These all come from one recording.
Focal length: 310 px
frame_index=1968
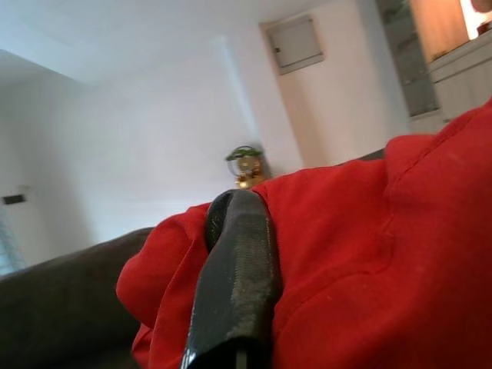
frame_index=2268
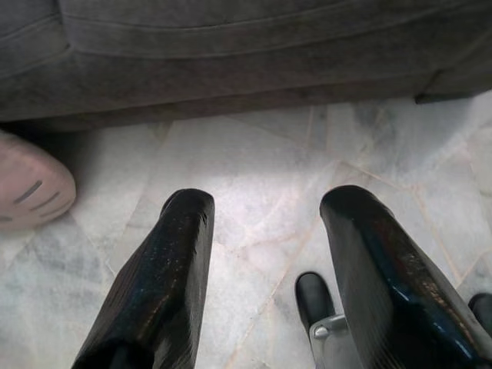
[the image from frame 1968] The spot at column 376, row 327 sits 66 mm from the camera.
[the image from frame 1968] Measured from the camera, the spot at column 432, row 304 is 65 mm away.
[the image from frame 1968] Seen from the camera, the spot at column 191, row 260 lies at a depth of 84 mm.
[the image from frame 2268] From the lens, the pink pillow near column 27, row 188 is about 617 mm away.
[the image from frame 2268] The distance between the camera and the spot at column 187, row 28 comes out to 354 mm.
